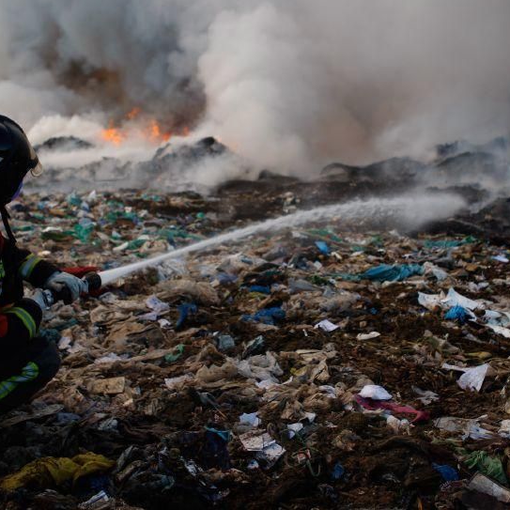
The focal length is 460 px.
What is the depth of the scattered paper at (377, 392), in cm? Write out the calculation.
Endpoints: (360, 390), (392, 396)
True size ≈ 21.7 cm
Apparent size = √((392 − 360)² + (396 − 390)²) = 33 px
Distance from the camera = focal length × true size ÷ apparent size = 460 × 21.7 ÷ 33 = 302.5 cm
